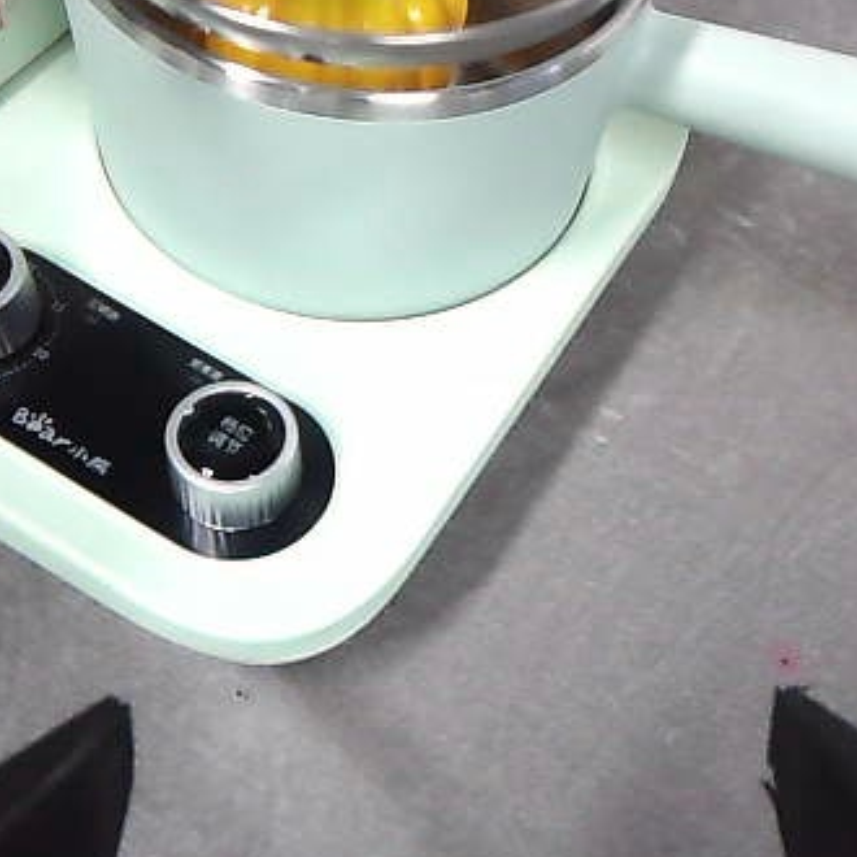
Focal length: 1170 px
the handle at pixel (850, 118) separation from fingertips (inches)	10
